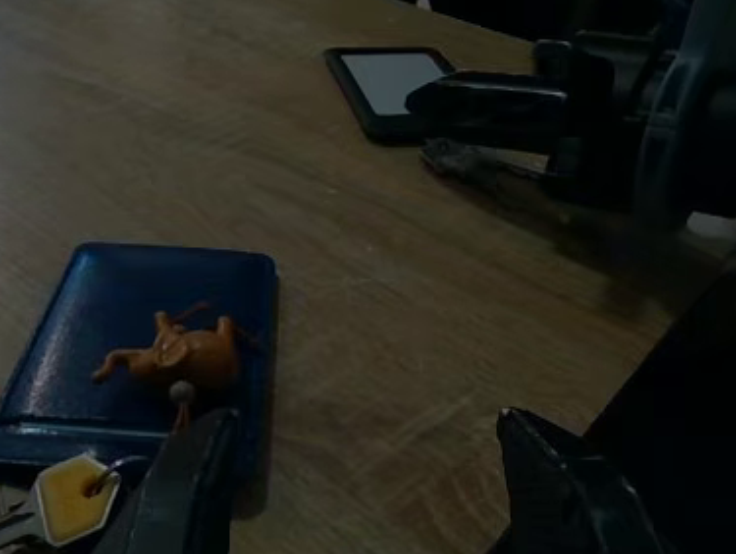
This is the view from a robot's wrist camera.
Input: How far is the keys @ (83, 503) from where the picture was taken, in cm? Digits only.
Output: 18.0
Input: Taking the dark blue pouch @ (97, 307) as the reference, how far behind it is the spot at pixel (63, 217) in depth, in cm? Digits only.
Output: 5.7
Input: Where along the depth axis is the spot at pixel (36, 164), counting from the camera, in cm? Digits only.
Output: 32.9
Input: what depth is the spot at pixel (473, 366) at
In cm, please. Digits only.
Output: 25.6
Input: Who's closer to the camera, the spot at pixel (407, 474) or the spot at pixel (419, 334)?
Output: spot at pixel (407, 474)
Input: i need the depth for the spot at pixel (326, 211)
In cm, please. Digits only.
Output: 32.4
Input: What distance is the spot at pixel (324, 114) from the camera at, in cm? Digits only.
Output: 40.0
